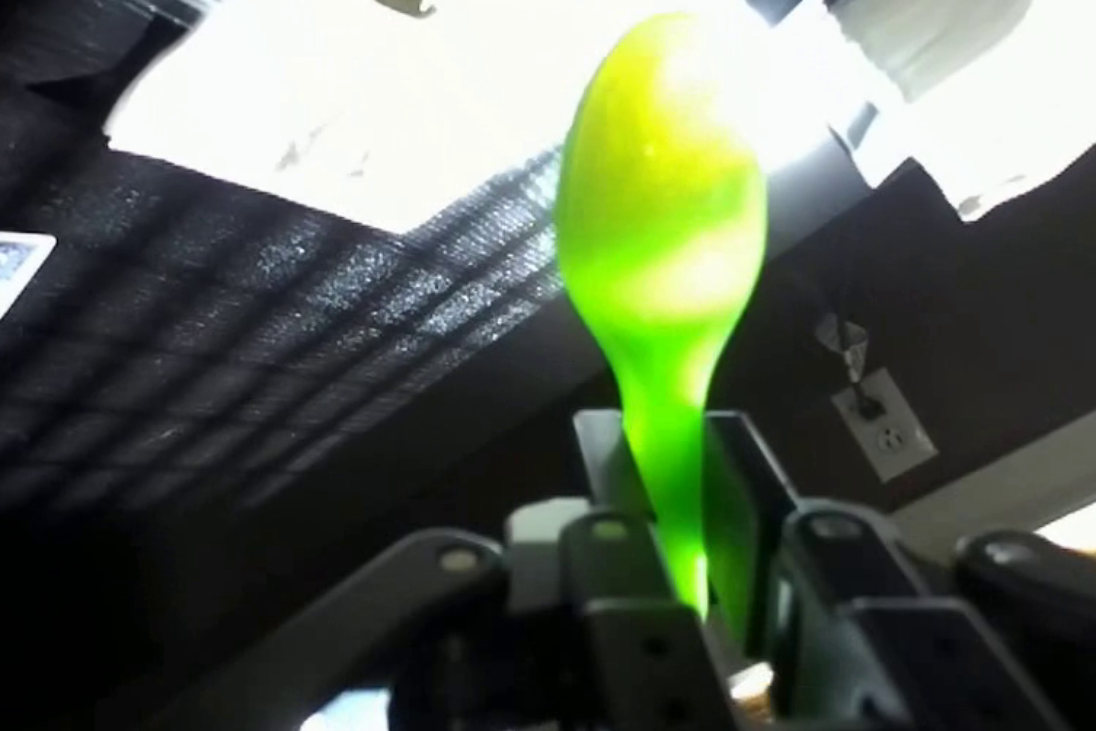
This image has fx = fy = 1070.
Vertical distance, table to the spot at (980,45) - 9.0 cm
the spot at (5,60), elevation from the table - 0.0 cm
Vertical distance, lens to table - 21.4 cm
